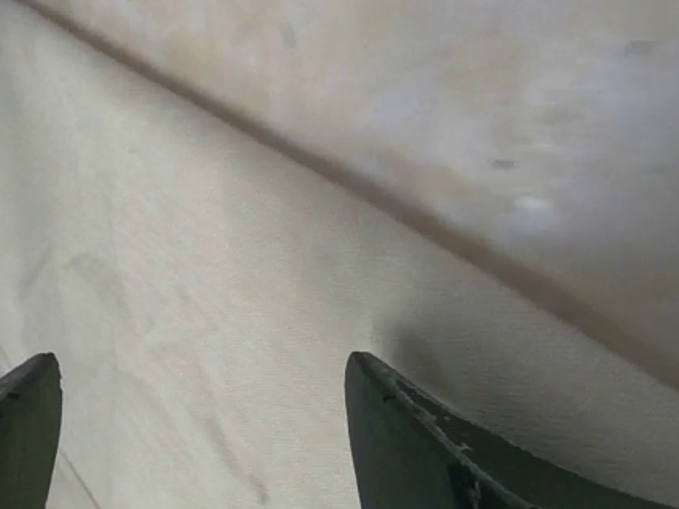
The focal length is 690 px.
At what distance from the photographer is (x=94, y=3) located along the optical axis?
9.74 inches

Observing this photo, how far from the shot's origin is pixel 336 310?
6.82 inches

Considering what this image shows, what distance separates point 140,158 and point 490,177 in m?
0.15

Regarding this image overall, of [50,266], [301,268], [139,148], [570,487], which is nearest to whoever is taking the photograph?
[570,487]

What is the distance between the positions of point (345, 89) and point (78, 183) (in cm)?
17.4

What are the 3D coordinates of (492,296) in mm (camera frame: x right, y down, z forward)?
(28, 8, 138)

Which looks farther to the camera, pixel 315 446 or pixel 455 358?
pixel 315 446

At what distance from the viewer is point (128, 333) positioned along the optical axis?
0.28 metres

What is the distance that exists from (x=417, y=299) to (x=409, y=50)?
0.05 metres

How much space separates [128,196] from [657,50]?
191 mm

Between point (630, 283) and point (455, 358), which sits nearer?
point (630, 283)

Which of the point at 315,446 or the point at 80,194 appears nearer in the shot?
the point at 315,446

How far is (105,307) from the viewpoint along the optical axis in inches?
11.39

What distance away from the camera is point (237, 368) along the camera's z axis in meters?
0.21

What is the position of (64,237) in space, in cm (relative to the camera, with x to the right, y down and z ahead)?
(-13.2, -0.8, 31.5)

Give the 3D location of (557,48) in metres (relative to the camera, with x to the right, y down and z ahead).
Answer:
(0.035, -0.033, 0.120)

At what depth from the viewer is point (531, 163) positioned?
5.01 inches

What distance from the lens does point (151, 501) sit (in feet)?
0.94

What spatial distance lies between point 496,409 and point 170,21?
0.15 meters

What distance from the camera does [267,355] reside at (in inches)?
7.87

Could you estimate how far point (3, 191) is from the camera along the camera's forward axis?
38.2 centimetres

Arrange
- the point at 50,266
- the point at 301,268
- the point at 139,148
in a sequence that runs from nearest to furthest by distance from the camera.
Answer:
the point at 301,268 → the point at 139,148 → the point at 50,266

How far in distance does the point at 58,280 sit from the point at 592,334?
28.1cm
